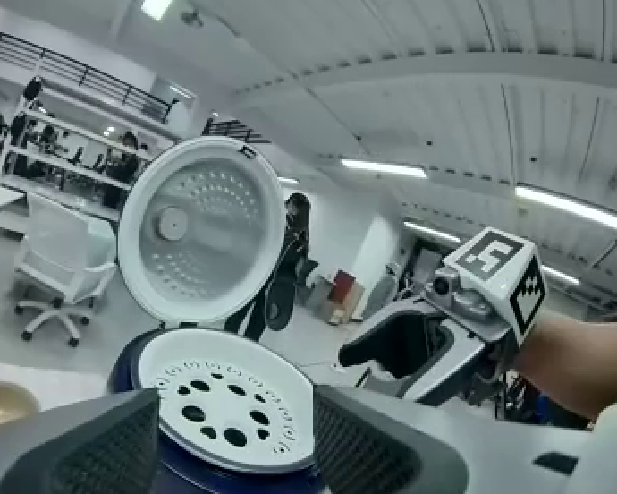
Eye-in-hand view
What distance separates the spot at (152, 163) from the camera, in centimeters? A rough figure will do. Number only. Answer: 26
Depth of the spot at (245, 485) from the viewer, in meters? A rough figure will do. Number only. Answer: 0.16
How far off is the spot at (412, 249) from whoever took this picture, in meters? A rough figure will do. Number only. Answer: 5.39
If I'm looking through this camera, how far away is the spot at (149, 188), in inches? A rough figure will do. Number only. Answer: 10
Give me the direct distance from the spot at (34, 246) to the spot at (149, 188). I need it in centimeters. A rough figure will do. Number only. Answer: 160
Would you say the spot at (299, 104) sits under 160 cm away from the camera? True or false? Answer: false
